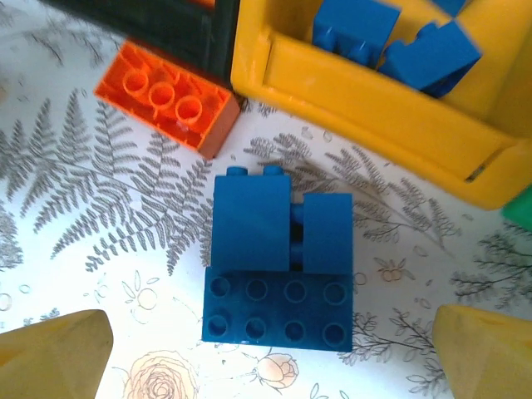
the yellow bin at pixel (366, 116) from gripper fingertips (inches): 3
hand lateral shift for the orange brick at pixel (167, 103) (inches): left by 2
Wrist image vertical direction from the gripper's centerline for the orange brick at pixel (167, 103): up
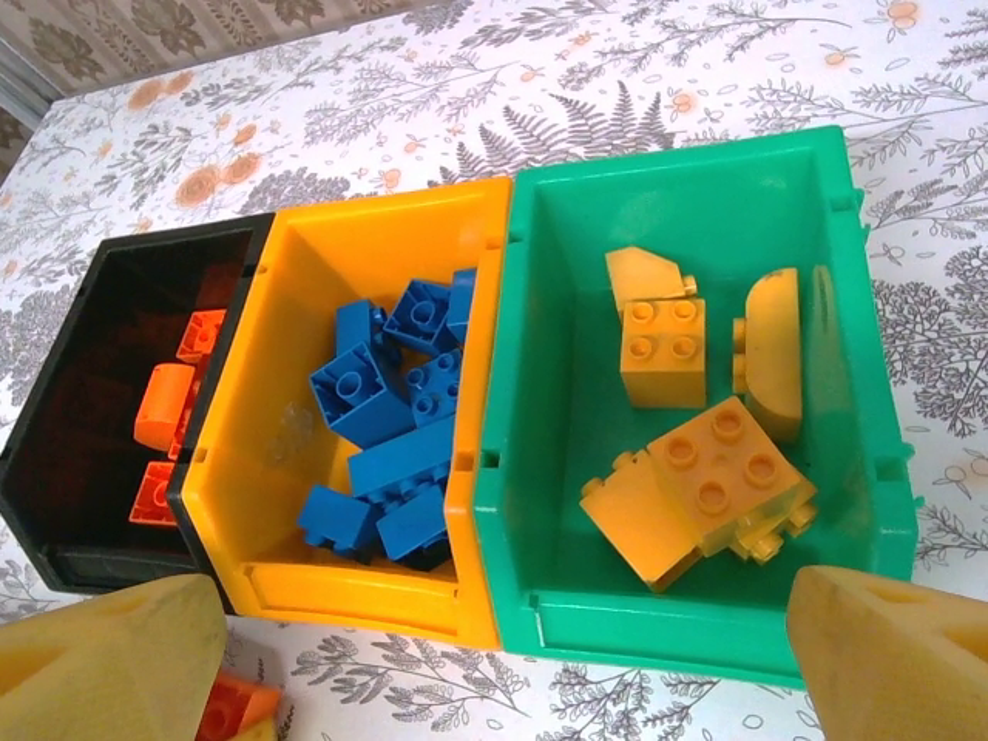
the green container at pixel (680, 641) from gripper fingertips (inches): 5
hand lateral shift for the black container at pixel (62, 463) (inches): left by 9
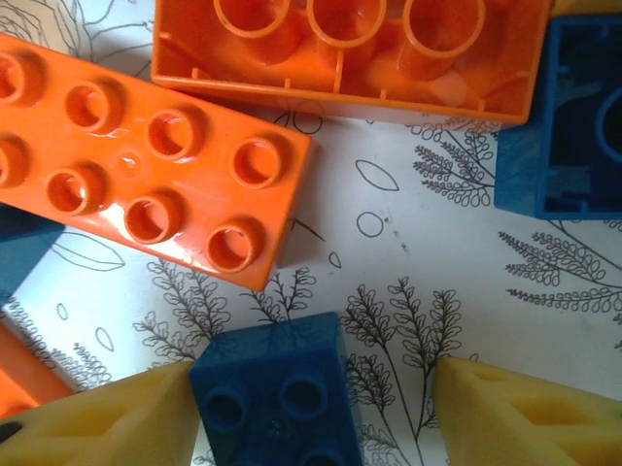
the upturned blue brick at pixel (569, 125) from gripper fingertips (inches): 3
